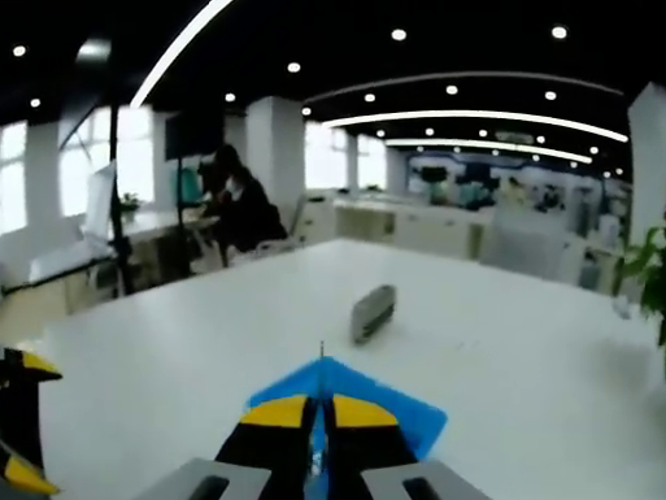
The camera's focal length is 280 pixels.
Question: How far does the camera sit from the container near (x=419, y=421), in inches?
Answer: The distance between the lens and the container near (x=419, y=421) is 9.2 inches.

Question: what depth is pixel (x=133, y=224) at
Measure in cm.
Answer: Pixel (x=133, y=224) appears at a camera distance of 212.7 centimetres.

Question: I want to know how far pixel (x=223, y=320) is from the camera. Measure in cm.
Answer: Pixel (x=223, y=320) lies at roughly 50.3 centimetres from the camera.

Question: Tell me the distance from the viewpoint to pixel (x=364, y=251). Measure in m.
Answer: The depth of pixel (x=364, y=251) is 1.047 metres.

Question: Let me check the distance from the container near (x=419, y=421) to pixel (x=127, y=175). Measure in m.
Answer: The container near (x=419, y=421) and pixel (x=127, y=175) sit about 4.599 metres from each other.

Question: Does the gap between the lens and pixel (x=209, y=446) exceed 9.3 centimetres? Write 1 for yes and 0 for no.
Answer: 1

